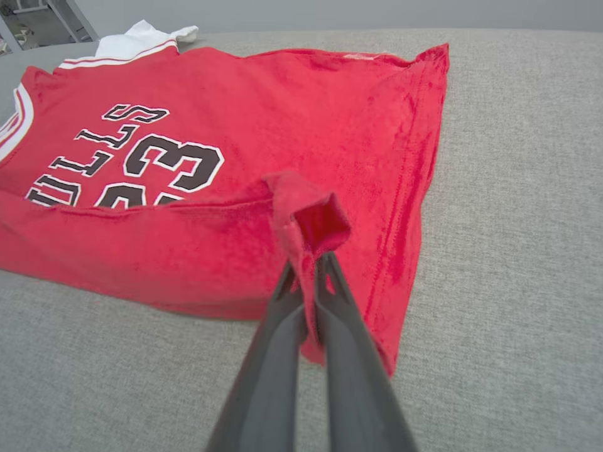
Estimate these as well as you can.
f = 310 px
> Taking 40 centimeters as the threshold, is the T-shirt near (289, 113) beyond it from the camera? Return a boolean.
False
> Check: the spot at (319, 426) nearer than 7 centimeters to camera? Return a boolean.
False
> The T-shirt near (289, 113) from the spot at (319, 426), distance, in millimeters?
Just about 206 millimeters.
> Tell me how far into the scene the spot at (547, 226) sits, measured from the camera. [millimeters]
166 millimeters from the camera.
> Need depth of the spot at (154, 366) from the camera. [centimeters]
16.5 centimeters or so.
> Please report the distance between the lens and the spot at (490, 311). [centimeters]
Roughly 15.0 centimeters.
